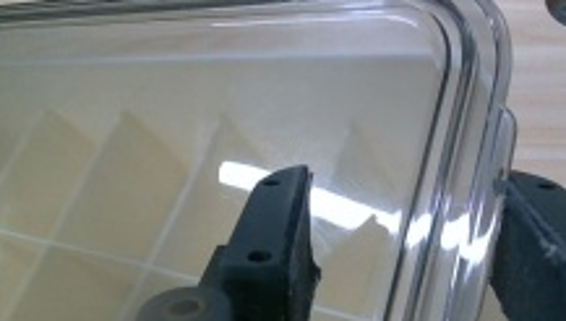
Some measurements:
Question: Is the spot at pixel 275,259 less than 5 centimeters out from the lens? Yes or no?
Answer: no

